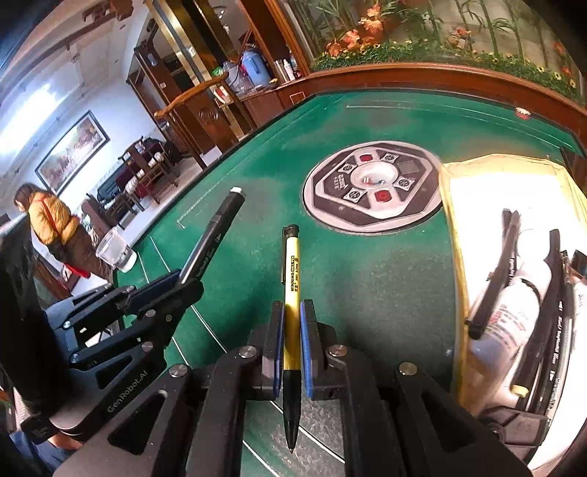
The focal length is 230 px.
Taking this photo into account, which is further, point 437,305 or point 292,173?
point 292,173

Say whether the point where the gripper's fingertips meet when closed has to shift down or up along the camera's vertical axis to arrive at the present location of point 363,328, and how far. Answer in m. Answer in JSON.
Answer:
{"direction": "down", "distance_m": 0.026}

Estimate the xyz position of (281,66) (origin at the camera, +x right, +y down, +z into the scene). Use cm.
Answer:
(-7.8, -127.9, 122.1)

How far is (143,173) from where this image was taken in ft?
8.51

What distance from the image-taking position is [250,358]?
0.251 feet

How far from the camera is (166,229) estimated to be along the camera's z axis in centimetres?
40.9

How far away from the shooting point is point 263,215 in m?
0.30

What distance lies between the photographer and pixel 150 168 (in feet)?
8.61

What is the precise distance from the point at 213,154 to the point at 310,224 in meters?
3.57

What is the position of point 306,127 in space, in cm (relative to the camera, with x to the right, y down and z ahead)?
(3.2, -27.0, 45.8)

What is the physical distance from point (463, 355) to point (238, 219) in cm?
30.5

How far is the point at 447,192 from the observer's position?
16.4cm

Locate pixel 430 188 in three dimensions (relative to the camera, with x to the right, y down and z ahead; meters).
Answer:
(0.157, -0.067, 0.216)

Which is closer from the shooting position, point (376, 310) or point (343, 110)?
point (376, 310)

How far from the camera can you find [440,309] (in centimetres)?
14.1

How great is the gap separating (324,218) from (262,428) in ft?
0.72

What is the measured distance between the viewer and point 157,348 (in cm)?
9.7

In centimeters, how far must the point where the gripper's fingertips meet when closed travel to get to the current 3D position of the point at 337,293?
7.0

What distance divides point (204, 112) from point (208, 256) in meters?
1.16

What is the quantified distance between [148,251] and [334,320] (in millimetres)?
392

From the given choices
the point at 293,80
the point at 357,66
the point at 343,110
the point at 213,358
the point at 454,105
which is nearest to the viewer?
the point at 213,358

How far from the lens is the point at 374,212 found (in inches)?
8.91

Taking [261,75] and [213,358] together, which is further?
[261,75]

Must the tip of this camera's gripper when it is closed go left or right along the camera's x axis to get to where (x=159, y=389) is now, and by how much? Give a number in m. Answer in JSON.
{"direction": "left", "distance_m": 0.045}

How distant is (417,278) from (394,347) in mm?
61

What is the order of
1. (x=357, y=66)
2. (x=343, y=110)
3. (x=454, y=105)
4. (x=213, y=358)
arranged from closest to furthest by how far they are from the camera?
(x=213, y=358) → (x=454, y=105) → (x=343, y=110) → (x=357, y=66)

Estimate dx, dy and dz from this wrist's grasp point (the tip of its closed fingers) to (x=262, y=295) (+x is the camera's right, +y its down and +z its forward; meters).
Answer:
(-0.030, 0.011, 0.087)
